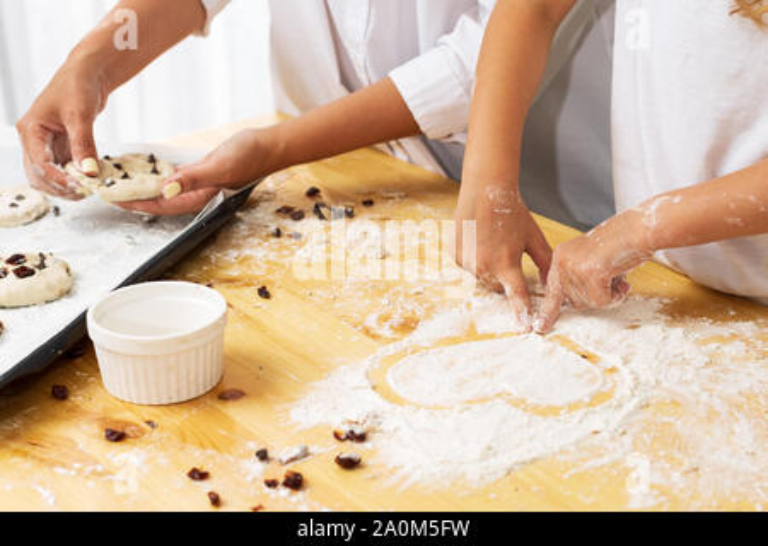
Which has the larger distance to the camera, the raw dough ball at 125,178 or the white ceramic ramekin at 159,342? raw dough ball
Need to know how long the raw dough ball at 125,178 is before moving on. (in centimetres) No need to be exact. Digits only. 9
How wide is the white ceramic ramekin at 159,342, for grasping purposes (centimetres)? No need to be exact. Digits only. 8
